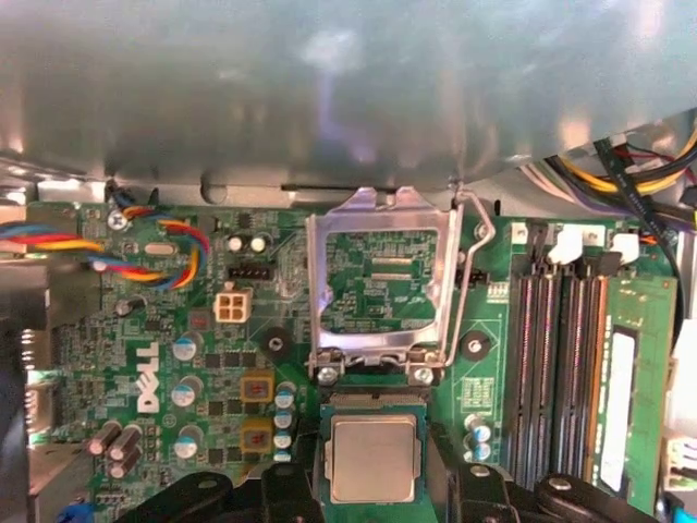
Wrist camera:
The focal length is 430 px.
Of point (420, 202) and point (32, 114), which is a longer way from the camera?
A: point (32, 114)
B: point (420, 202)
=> B
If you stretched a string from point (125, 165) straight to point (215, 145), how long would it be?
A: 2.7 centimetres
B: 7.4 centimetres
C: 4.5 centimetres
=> C
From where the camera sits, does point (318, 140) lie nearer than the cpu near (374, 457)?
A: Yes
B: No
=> A
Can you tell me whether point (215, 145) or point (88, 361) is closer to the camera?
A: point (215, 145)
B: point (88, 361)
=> A
